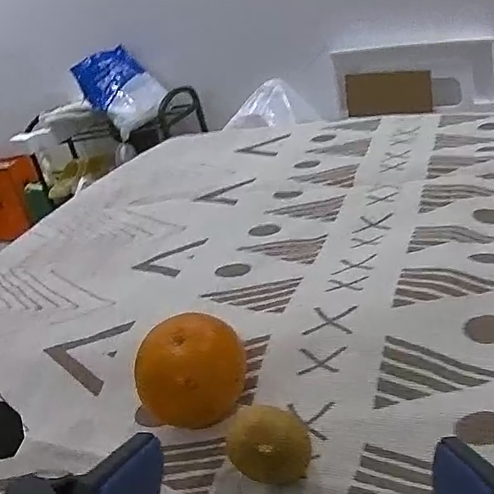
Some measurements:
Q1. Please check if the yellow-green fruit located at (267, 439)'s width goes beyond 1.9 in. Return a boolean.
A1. False

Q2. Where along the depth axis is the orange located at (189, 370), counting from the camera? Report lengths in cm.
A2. 20.5 cm.

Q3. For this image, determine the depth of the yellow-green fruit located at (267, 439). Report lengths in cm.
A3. 18.2 cm.

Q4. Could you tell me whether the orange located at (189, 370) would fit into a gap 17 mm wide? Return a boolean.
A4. False

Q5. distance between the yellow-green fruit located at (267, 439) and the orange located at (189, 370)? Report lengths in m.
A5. 0.041 m.

